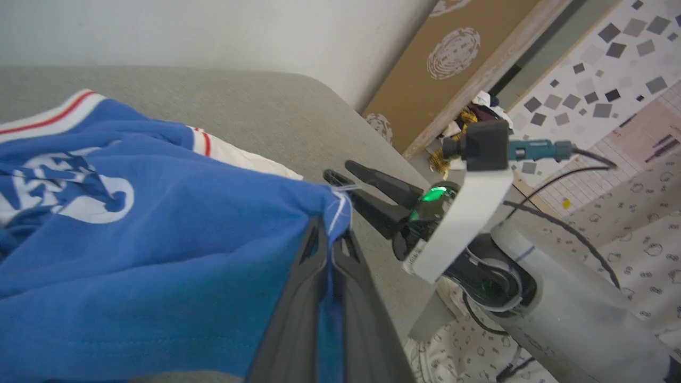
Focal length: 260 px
So is point (340, 18) further from the camera than 130 cm, would you say?
no
What distance separates point (340, 18) from point (605, 99)?
162.4 cm
Depth estimate for point (298, 173), please.
34.7 cm
Which is farther out, point (424, 65) or point (61, 77)?
point (424, 65)
